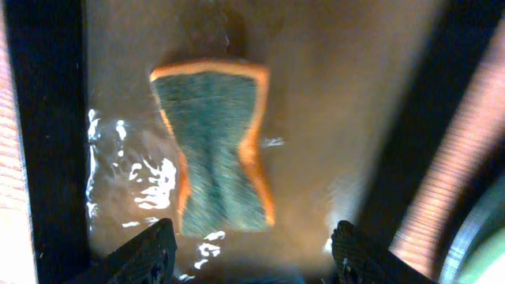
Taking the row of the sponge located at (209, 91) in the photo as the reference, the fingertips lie below it.
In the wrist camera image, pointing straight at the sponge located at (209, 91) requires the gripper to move up.
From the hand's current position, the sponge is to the left.
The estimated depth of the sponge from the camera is 11.9 centimeters.
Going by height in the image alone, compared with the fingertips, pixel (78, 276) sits lower.
